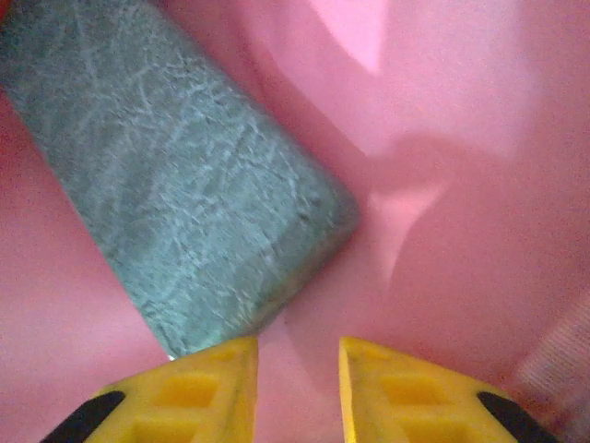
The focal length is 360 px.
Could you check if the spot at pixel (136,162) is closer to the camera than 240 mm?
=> Yep.
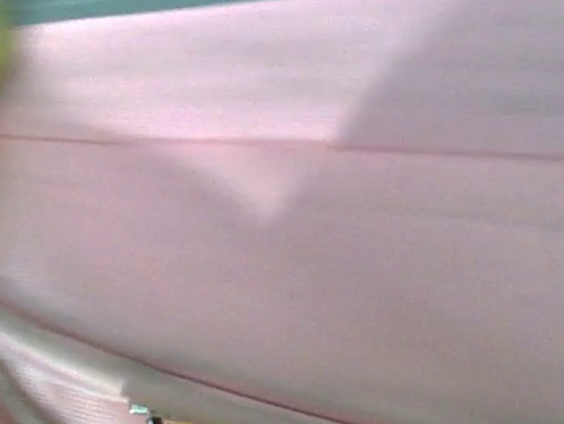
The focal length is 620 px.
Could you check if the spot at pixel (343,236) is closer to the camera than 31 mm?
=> Nope.
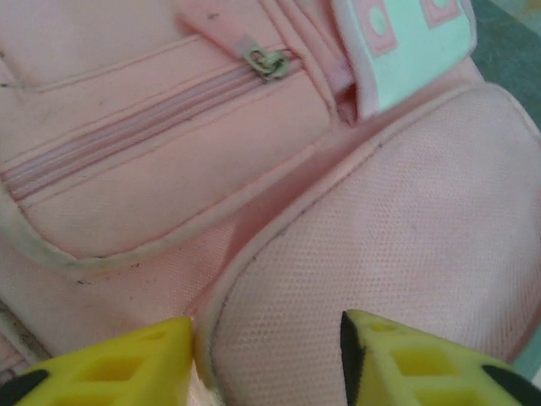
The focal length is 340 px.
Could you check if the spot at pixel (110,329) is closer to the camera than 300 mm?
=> Yep.
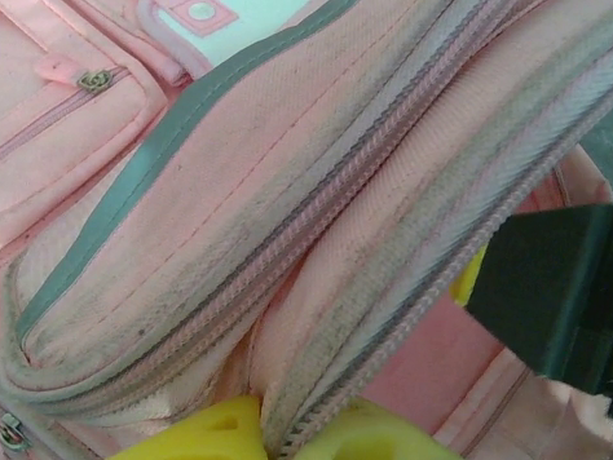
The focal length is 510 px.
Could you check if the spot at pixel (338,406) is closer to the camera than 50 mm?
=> Nope.
